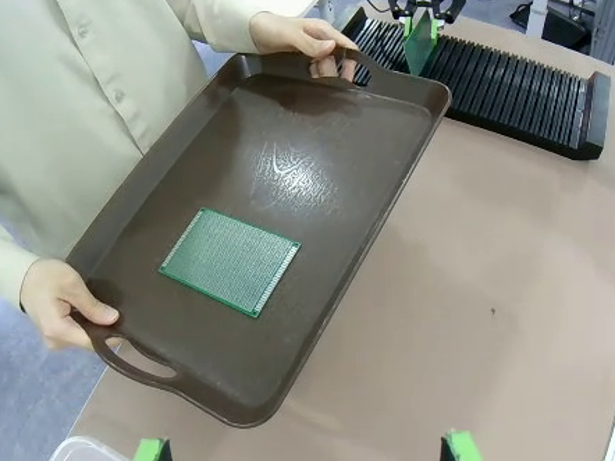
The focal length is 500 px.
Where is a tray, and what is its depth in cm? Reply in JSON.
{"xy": [320, 187], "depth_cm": 50.3}
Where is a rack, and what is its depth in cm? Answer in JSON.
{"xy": [515, 92], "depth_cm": 69.5}
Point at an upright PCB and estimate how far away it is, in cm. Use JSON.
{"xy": [420, 42], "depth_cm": 71.1}
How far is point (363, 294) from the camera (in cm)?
60.4
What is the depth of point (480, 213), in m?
0.633
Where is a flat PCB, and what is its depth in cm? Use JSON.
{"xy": [230, 259], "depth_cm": 48.8}
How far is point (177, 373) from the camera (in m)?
0.452
